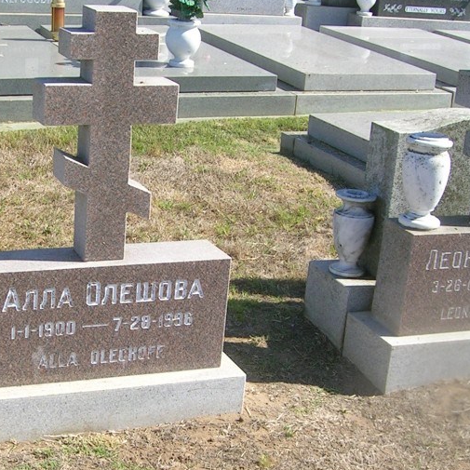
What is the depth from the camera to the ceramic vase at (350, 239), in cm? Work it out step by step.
Edge pixels: (356, 189), (345, 278)
Real span parallel to the image plane ≈ 30.9 cm
Span in the image = √((356 - 345)² + (278 - 189)²) = 90 px
Focal length ≈ 1000 px
Distance from the camera = focal length × real span / span in the image = 1000 × 30.9 / 90 = 343.3 cm
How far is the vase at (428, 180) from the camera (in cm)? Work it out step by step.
Edge pixels: (429, 131), (420, 230)
Real span parallel to the image plane ≈ 30.3 cm
Span in the image = √((429 - 420)² + (230 - 131)²) = 99 px
Distance from the camera = focal length × real span / span in the image = 1000 × 30.3 / 99 = 306.1 cm
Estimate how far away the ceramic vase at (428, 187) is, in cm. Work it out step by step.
Edge pixels: (428, 132), (420, 230)
Real span parallel to the image plane ≈ 30.2 cm
Span in the image = √((428 - 420)² + (230 - 132)²) = 98 px
Distance from the camera = focal length × real span / span in the image = 1000 × 30.2 / 98 = 308.2 cm
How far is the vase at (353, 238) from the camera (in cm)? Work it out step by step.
Edge pixels: (357, 189), (345, 278)
Real span parallel to the image plane ≈ 30.8 cm
Span in the image = √((357 - 345)² + (278 - 189)²) = 90 px
Distance from the camera = focal length × real span / span in the image = 1000 × 30.8 / 90 = 342.2 cm
